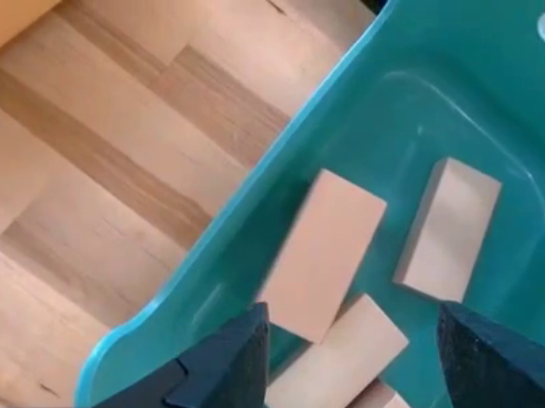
> Assuming the gripper does not move, does the pale tan block near column 312, row 273 need to slide leftward to line up with it?
no
> Would the fingertips move past the pale tan block near column 312, row 273 with the gripper advancing 3 cm?
no
> To reach the pale wooden block near column 332, row 370, which vertical direction in the picture must the pale tan block near column 312, row 273 travel?
down
